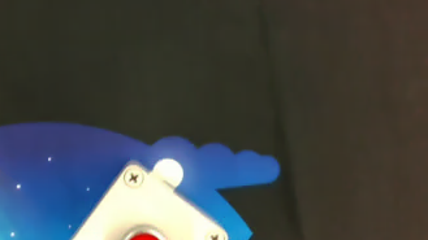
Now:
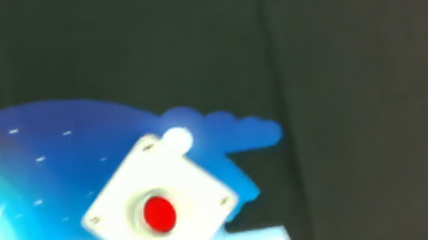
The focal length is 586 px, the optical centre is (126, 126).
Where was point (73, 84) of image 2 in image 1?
[57, 108]
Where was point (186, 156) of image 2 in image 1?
[176, 190]
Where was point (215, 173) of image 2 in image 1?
[206, 209]
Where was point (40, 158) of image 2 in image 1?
[19, 186]
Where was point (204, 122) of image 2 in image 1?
[197, 154]
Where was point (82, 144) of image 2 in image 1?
[64, 172]
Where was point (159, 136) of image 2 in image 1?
[148, 167]
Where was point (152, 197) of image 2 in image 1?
[137, 235]
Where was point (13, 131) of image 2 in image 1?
out of view
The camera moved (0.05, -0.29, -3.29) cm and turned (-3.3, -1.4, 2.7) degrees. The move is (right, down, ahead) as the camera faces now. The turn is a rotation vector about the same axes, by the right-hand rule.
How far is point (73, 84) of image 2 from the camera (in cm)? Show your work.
Same point in image 1: (57, 108)
Lens distortion: small
Without the rotation = (57, 108) rotated by (3.3, 1.4, -2.7) degrees = (70, 77)
Disparity in y = 77 - 84 = -7 px, too small to triangulate
Estimated depth: about 45.9 cm
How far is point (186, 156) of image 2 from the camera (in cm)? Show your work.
Same point in image 1: (176, 190)
Lens distortion: small
Without the rotation = (176, 190) rotated by (3.3, 1.4, -2.7) degrees = (192, 153)
Disparity in x = 192 - 186 = 6 px, too small to triangulate
Estimated depth: about 45.7 cm
